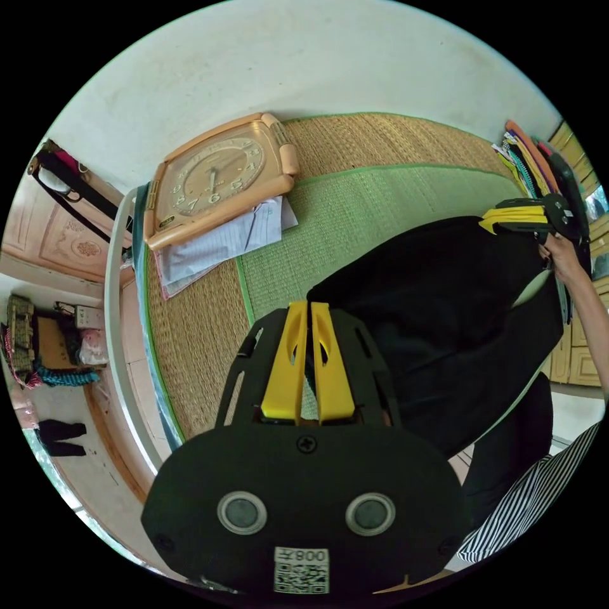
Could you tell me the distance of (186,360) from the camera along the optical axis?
309 millimetres

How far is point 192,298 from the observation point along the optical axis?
0.320m

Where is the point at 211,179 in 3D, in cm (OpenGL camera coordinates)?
(-21.7, 30.0, -30.7)

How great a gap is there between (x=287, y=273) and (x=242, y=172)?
0.257m

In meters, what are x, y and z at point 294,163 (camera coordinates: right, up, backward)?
(-0.022, 0.267, -0.260)

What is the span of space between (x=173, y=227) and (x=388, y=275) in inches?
16.47

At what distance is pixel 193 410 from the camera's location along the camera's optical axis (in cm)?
29.9

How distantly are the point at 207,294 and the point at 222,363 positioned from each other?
0.448 feet

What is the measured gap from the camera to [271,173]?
0.972 ft

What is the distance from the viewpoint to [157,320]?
31.8cm

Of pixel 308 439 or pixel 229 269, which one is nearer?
pixel 308 439

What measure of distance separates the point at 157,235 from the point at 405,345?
52.0 centimetres

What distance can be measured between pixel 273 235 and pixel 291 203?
0.099 metres

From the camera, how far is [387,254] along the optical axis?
0.311 m

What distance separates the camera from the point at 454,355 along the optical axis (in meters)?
0.253

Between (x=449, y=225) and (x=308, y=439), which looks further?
(x=449, y=225)

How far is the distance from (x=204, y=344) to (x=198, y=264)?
0.157m

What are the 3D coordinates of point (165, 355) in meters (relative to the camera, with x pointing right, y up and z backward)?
(-0.308, -0.099, -0.311)

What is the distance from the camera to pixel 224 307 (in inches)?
12.45

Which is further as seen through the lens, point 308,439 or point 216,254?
point 216,254

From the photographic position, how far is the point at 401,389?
0.265m
